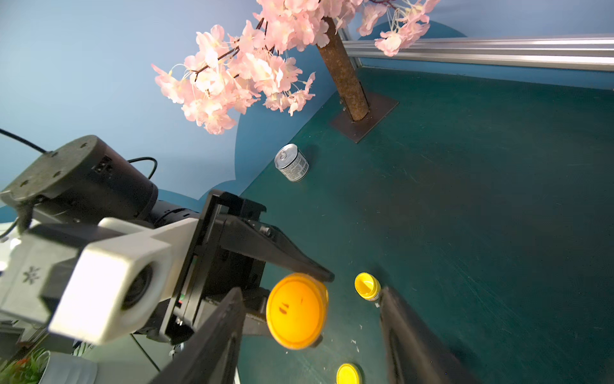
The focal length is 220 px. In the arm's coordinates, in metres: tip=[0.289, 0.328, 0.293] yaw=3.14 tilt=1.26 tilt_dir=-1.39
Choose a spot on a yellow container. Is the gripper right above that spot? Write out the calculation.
Yellow container: at (367, 285)
Where the gripper would land: (418, 363)
Offset right in the image ≈ -0.042 m
Offset up in the image ≈ 0.089 m
Image right, in the arm's axes = (cos(yaw), sin(yaw)) = (cos(3.14), sin(3.14)) = (-1.000, 0.002)
Image up, in the arm's axes = (-sin(yaw), cos(yaw)) = (-0.002, -1.000)
Move = offset right * image right + offset up * image up = -0.042 * (-1.000, 0.002) + 0.089 * (-0.002, -1.000) = (0.042, -0.089) m
Target = tip + move = (0.289, 0.328) + (0.042, -0.089) = (0.331, 0.239) m
Length of the move = sqrt(0.042^2 + (-0.089)^2) = 0.098 m
Lined up (within 0.02 m)? 0.098 >= 0.02, so no
